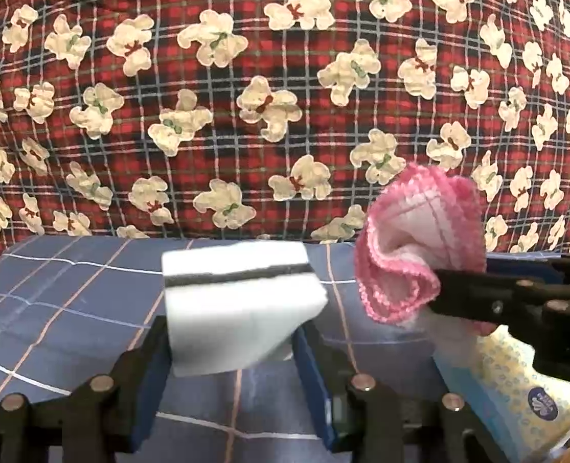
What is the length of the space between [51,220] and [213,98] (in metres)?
0.325

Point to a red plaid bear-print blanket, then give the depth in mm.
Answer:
[242, 73], 309 mm

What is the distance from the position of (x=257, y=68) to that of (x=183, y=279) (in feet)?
0.954

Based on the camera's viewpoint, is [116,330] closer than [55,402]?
No

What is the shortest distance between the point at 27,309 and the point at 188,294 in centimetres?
26.7

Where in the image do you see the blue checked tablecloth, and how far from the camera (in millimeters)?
[38, 319], 216 millimeters

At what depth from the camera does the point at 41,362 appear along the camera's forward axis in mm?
172

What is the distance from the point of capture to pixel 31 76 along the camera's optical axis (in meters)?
0.271

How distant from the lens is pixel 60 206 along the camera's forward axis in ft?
1.260

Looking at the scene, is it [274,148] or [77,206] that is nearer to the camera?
[274,148]

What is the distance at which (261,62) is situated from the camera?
30.6 cm

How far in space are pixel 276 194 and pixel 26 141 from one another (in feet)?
1.197

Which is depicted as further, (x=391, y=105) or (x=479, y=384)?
(x=391, y=105)

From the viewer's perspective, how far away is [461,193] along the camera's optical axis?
0.106 m

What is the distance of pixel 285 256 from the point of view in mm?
107

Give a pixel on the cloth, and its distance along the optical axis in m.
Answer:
(420,267), 0.114 m

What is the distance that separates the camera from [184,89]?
311 mm

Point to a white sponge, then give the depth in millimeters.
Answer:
(242,303), 92 millimeters

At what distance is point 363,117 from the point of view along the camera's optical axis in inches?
13.69

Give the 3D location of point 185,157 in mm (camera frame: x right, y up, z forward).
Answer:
(-114, 88, 346)

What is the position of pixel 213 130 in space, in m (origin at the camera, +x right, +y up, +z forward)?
(-0.078, 0.117, 0.338)
